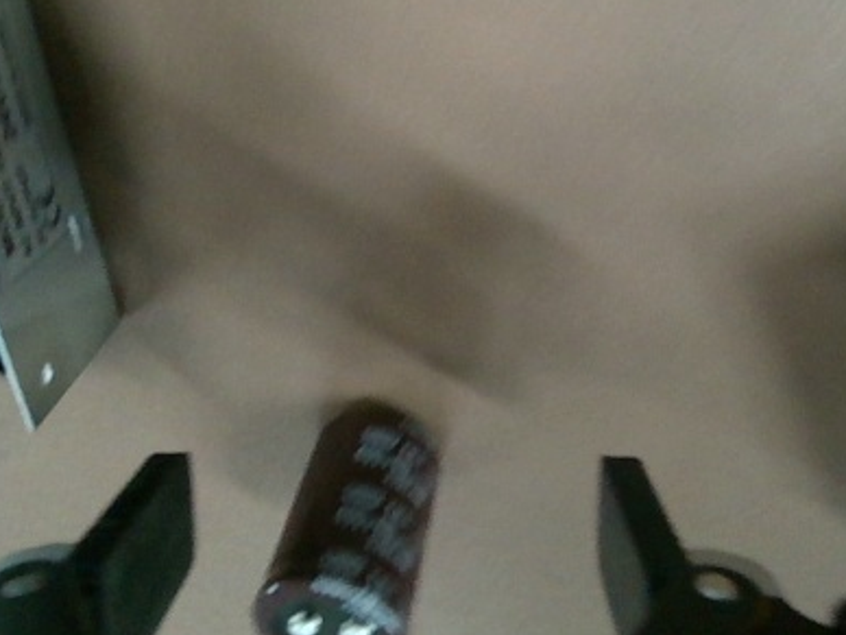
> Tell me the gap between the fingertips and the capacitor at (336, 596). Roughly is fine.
About 0.03 m.
